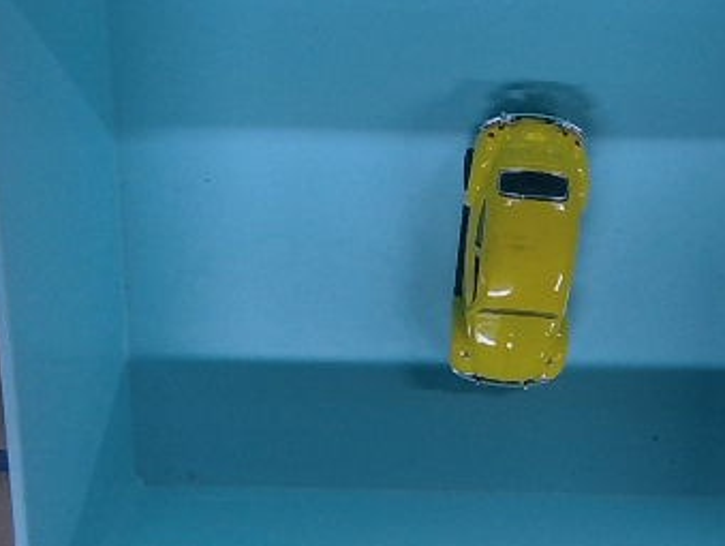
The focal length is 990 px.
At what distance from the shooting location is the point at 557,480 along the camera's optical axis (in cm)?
43.2

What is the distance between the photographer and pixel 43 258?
34.2cm

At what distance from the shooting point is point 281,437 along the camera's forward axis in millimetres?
434

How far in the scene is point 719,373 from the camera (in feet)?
1.352

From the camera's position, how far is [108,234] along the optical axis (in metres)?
0.396

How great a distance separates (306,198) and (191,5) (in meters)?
0.087

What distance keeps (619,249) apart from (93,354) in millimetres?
211

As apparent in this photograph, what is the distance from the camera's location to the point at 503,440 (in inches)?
16.84

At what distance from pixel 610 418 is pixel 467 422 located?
0.061 m

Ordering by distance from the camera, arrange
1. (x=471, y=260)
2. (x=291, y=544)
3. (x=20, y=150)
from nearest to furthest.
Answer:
(x=20, y=150) → (x=471, y=260) → (x=291, y=544)

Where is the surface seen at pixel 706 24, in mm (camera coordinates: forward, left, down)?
(367, -132, -95)

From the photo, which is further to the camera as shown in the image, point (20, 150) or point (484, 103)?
point (484, 103)

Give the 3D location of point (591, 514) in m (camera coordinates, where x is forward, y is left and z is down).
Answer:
(0.422, -0.097, 0.103)

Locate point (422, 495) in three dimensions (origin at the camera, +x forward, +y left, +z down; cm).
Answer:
(43.5, -2.6, 9.6)

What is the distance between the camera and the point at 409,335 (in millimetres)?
416

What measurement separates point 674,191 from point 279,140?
0.524ft

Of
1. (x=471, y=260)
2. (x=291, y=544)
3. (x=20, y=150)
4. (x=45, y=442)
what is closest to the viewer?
(x=20, y=150)

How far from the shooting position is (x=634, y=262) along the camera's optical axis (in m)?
0.400

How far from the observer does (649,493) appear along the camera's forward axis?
0.431m

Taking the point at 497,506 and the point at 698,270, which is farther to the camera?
the point at 497,506

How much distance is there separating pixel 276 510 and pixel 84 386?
0.328 ft

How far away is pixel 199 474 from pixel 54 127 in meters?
0.172

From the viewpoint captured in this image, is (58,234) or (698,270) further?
(698,270)
